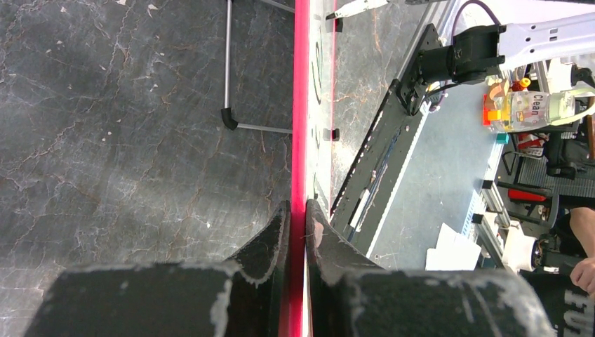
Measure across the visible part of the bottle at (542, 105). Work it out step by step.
Physical size ≈ 9.4 cm
Edges: (542, 92), (544, 126)
Apparent size = √((544 - 542)² + (126 - 92)²) = 34 px
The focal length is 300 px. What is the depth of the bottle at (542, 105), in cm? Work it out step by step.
Distance from the camera = focal length · physical size / apparent size = 300 · 9.4 / 34 = 82.9 cm
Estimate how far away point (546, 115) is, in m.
0.81
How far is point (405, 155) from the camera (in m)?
0.58
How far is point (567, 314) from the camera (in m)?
0.76
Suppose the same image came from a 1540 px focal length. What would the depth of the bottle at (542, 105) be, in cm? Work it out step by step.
Distance from the camera = focal length · physical size / apparent size = 1540 · 9.4 / 34 = 425.8 cm
